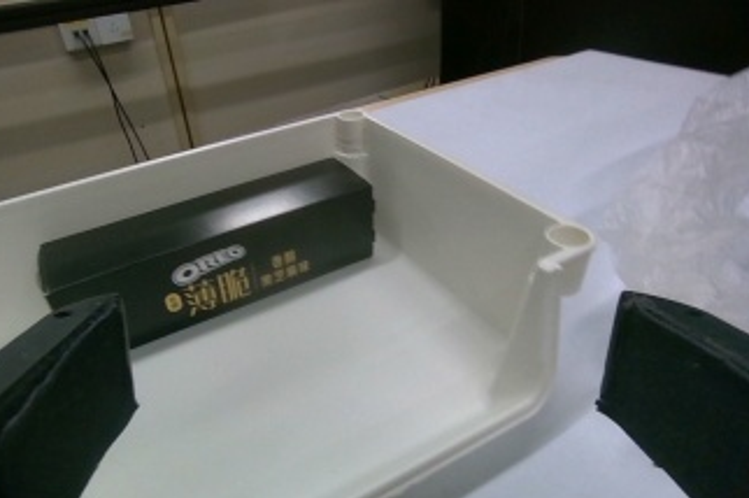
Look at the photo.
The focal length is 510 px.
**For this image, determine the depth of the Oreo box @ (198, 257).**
Approximately 27.0 centimetres.

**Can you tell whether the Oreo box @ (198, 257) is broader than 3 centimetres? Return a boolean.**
true

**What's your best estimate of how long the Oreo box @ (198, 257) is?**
Around 18.4 centimetres long.

